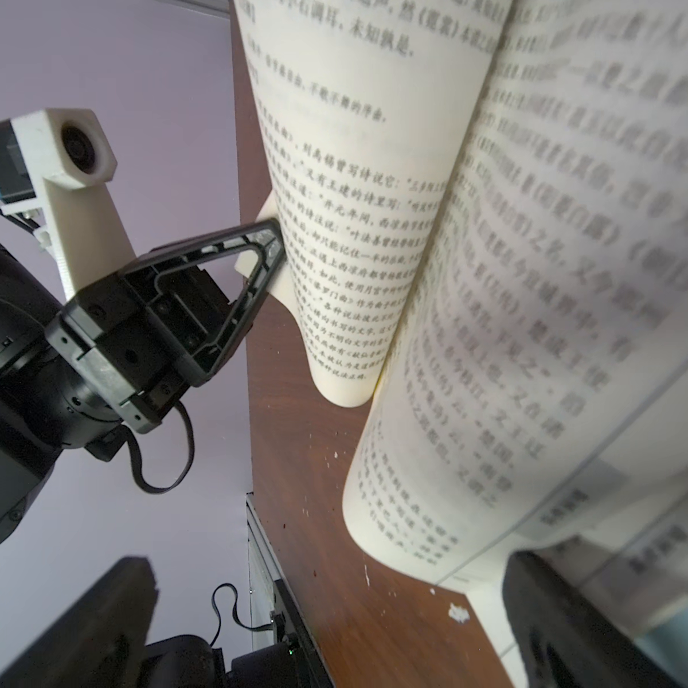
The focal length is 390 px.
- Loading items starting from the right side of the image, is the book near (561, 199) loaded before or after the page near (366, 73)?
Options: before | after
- before
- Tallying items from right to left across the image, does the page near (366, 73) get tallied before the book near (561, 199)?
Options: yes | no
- no
